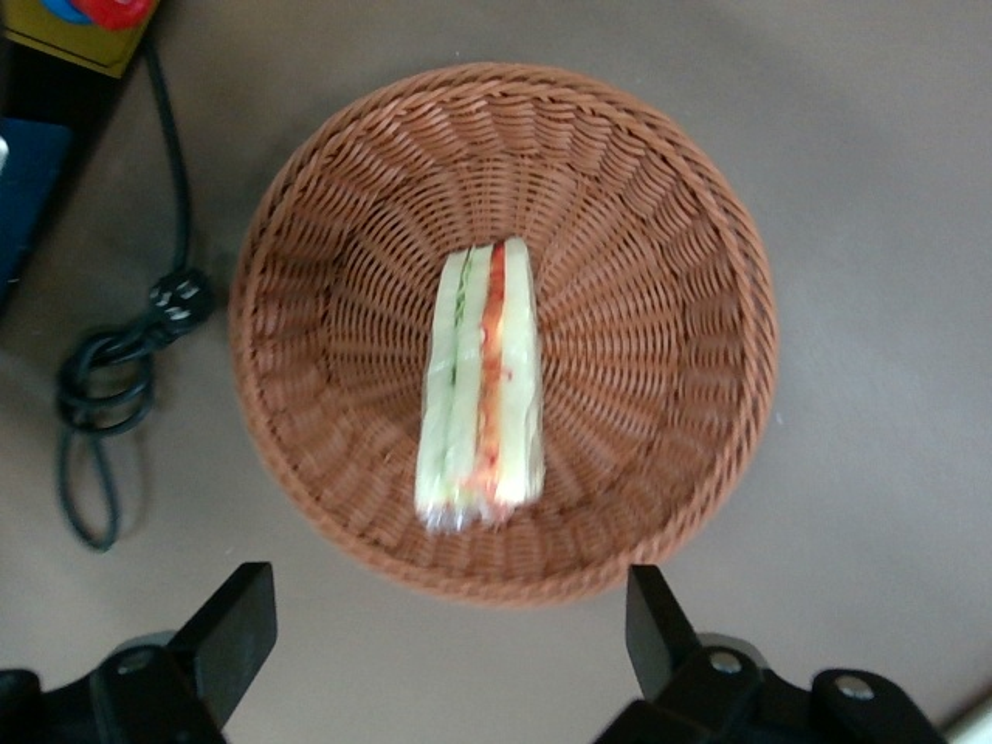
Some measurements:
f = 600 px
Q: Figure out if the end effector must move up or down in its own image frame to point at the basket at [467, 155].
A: up
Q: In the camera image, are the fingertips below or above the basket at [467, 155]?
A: below
